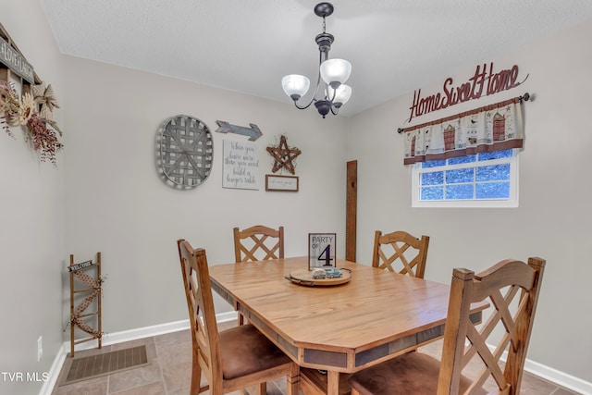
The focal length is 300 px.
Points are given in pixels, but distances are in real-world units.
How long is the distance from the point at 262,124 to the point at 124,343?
8.14ft

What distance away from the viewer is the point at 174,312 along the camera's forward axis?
286 centimetres

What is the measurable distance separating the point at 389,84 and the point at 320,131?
106 cm

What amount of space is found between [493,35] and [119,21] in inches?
104

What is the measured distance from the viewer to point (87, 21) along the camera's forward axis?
6.72 feet

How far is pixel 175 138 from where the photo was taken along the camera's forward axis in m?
2.86

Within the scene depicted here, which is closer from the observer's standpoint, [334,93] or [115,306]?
[334,93]

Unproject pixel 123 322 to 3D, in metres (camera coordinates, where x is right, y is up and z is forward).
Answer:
(-1.52, -1.10, 2.64)

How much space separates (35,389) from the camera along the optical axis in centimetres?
169

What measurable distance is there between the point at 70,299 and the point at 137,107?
1.69 metres

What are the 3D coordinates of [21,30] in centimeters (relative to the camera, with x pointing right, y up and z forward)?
(-139, 85, 152)

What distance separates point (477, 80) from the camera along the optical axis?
2586mm

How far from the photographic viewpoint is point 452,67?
265 centimetres

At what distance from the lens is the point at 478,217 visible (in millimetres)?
2568

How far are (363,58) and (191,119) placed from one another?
5.57ft

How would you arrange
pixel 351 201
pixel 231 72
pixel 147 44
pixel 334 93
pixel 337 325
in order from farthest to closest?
1. pixel 351 201
2. pixel 231 72
3. pixel 147 44
4. pixel 334 93
5. pixel 337 325

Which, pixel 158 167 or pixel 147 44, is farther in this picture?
pixel 158 167

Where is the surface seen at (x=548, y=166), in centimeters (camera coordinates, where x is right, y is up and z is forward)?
(182, 22, 216)

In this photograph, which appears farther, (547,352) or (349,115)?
(349,115)

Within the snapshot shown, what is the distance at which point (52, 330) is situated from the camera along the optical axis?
2.07 meters

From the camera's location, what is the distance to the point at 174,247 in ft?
9.39

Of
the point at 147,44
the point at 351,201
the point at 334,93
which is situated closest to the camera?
the point at 334,93

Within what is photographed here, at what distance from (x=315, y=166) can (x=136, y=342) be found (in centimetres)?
261
